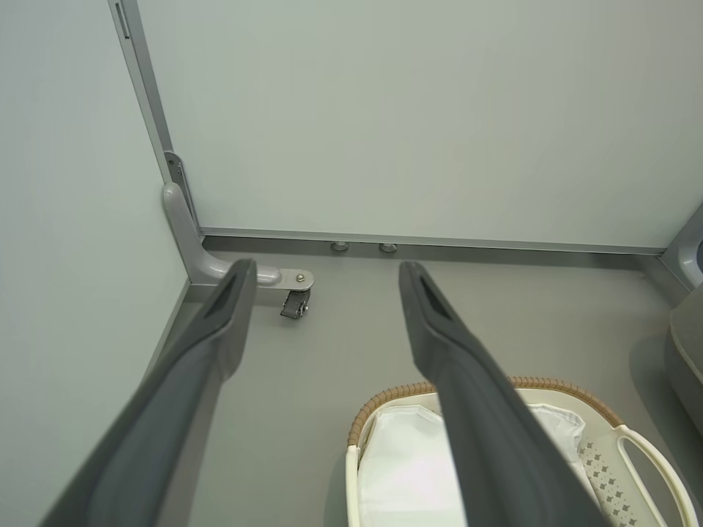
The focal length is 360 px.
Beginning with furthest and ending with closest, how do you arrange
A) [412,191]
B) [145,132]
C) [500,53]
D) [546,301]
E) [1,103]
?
[546,301]
[412,191]
[500,53]
[145,132]
[1,103]

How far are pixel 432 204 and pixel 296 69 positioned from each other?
0.327 m

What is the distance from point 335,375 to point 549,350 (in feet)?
1.212

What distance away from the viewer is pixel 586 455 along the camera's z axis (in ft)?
1.418

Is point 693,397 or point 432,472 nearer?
point 432,472

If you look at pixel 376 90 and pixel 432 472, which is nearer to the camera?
pixel 432 472

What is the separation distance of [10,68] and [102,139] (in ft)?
0.375

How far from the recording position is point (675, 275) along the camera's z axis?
74.0 centimetres

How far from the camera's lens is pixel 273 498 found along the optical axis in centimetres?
44.3

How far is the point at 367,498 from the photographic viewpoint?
0.393 metres

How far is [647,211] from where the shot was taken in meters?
0.691

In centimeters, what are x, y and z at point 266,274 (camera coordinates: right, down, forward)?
(-14.5, 1.9, 60.2)

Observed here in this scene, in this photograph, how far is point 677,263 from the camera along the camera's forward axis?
73.6 cm

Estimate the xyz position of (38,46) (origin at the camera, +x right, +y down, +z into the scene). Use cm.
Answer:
(-24.2, -16.9, 24.0)

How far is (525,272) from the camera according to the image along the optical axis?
0.775m

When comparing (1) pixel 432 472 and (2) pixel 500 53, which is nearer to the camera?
(1) pixel 432 472

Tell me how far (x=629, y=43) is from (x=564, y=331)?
1.498ft

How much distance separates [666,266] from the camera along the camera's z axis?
76.3 centimetres

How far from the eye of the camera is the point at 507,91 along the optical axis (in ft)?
1.726

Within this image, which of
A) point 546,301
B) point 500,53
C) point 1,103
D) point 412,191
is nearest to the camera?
point 1,103

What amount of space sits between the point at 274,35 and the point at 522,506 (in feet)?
1.775

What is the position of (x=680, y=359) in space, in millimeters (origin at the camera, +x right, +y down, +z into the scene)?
(459, 134, 525)

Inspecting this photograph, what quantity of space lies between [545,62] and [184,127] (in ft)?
1.761
